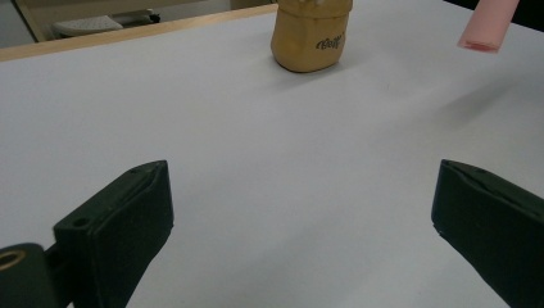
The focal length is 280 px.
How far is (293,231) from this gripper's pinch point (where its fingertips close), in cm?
7.2

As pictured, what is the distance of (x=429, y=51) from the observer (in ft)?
1.223

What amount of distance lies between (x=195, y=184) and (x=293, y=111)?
0.117 m

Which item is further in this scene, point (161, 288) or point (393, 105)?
point (393, 105)

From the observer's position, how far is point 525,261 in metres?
0.063

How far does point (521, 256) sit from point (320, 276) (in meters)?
0.105

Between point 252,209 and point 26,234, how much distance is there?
5.25 inches

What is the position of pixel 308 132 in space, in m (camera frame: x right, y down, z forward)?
(0.031, -0.018, 0.241)

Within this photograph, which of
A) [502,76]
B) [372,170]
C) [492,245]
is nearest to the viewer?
[492,245]

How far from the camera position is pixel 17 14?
998mm

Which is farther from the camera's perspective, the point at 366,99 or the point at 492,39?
the point at 366,99

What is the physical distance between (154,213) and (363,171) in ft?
0.553

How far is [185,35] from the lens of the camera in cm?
37.5

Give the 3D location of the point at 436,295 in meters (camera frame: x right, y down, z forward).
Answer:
(0.089, 0.076, 0.149)

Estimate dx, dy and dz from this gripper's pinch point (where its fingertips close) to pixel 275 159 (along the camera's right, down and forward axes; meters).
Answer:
(-0.007, -0.003, 0.103)

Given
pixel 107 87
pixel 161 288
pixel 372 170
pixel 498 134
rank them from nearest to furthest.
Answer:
pixel 161 288, pixel 372 170, pixel 498 134, pixel 107 87

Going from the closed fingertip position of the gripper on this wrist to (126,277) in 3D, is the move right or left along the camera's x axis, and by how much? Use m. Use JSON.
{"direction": "left", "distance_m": 0.045}

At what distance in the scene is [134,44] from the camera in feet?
1.144

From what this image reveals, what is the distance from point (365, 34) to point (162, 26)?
1.025 ft

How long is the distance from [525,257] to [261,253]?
12.3 centimetres

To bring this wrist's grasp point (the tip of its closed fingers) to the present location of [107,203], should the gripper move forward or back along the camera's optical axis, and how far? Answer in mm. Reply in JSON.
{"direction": "back", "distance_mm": 48}

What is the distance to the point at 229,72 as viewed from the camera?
1.011 ft

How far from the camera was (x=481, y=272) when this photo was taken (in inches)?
2.93

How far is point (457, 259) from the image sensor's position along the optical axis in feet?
0.539

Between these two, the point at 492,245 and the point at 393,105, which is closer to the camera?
the point at 492,245

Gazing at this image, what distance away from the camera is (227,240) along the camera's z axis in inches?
6.56

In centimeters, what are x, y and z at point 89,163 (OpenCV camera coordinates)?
(-13.5, 0.7, 20.4)
